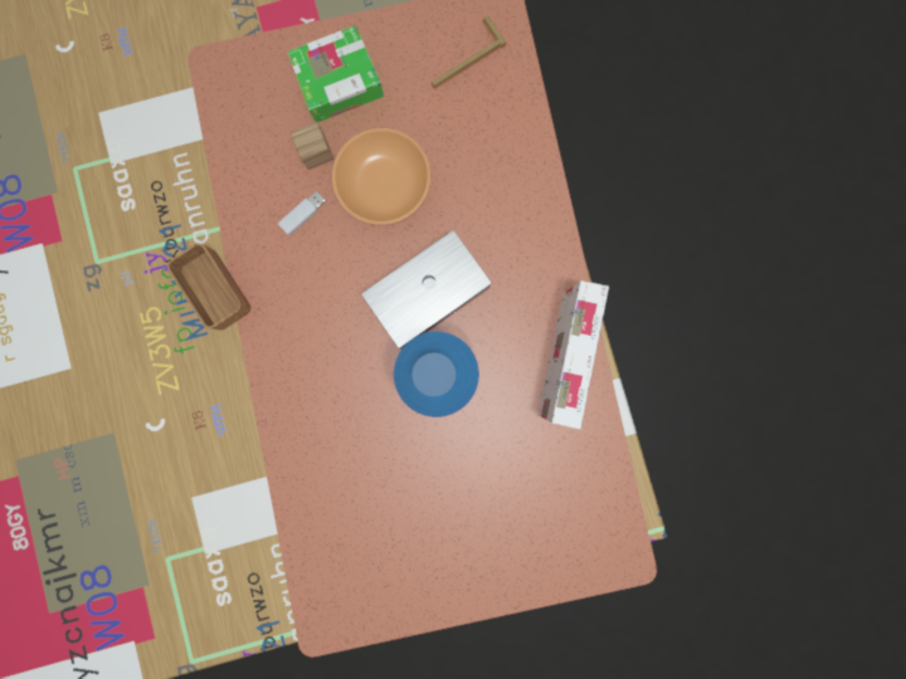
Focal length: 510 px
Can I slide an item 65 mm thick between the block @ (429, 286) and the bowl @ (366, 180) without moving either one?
no
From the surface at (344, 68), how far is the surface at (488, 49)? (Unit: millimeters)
143
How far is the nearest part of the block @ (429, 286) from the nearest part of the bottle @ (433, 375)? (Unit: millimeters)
6
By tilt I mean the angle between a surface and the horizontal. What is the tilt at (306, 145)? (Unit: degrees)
0
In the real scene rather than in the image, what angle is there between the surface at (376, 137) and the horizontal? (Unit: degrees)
54
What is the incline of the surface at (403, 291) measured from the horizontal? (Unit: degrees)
0
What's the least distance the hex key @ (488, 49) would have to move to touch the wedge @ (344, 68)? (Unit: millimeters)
48
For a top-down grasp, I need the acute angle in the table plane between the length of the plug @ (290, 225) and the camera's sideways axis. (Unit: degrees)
43
